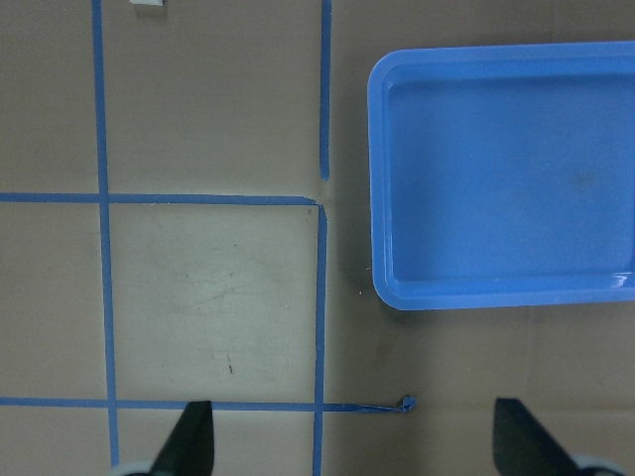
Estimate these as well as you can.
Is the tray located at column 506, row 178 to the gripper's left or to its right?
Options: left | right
right
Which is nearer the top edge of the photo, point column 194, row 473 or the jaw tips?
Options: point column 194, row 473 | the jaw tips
the jaw tips
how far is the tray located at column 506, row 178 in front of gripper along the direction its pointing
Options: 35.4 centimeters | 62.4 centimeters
35.4 centimeters
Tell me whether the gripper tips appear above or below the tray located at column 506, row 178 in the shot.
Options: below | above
below
